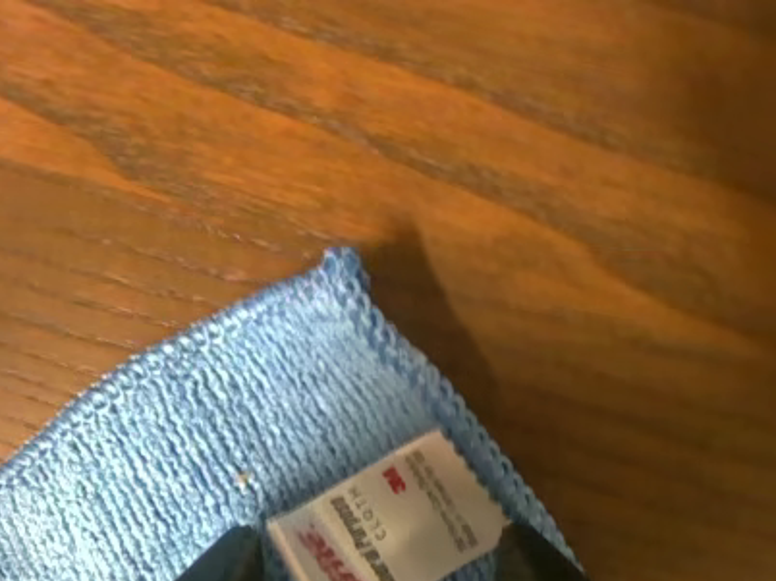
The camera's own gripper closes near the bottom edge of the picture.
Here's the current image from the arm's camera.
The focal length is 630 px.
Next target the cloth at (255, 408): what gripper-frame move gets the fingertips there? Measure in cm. left by 1.7 / up by 2.4 / forward by 0.9
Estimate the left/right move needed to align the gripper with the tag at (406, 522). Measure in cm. right by 0.5
